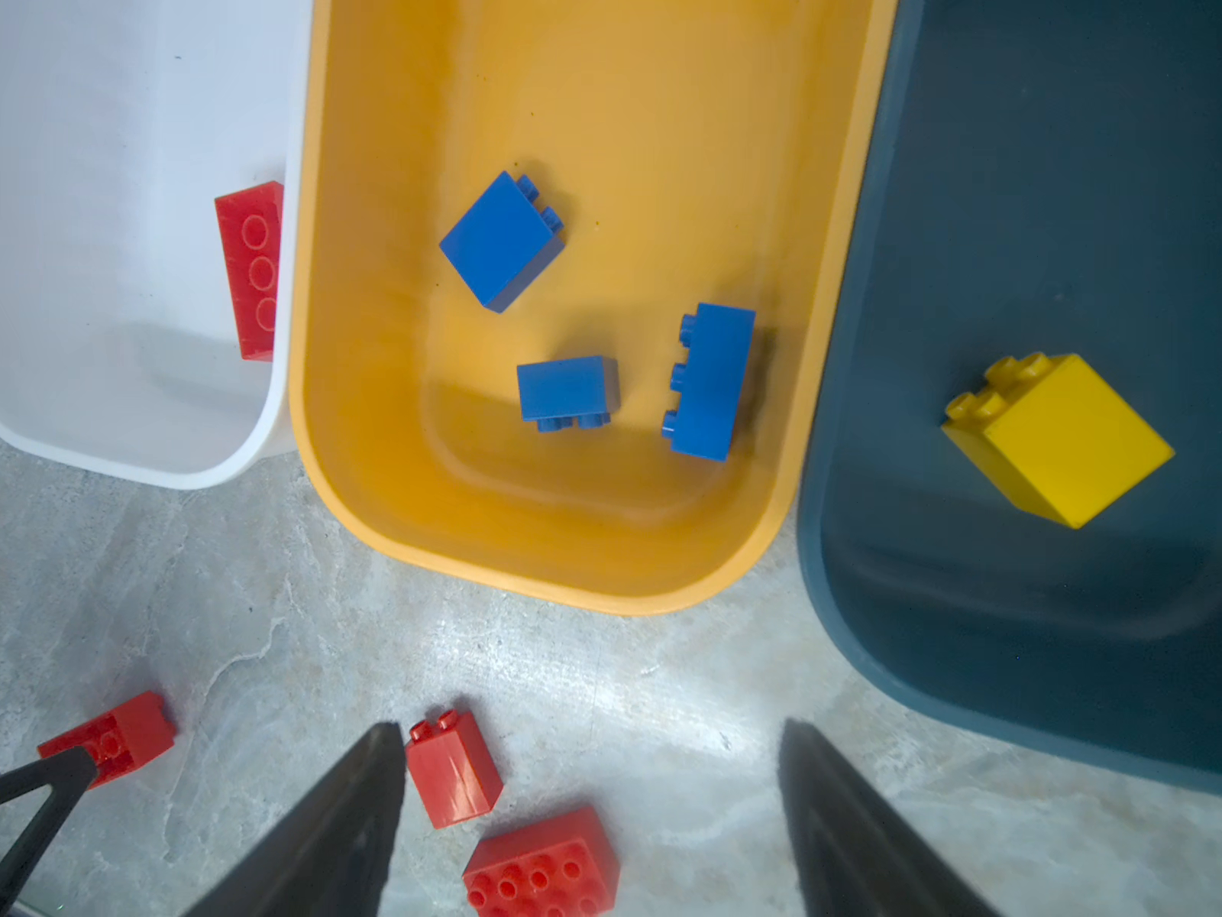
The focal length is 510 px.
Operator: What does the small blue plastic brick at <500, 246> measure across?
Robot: 38 mm
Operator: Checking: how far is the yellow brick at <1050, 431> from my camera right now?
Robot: 153 mm
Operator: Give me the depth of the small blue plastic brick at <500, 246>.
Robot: 200 mm
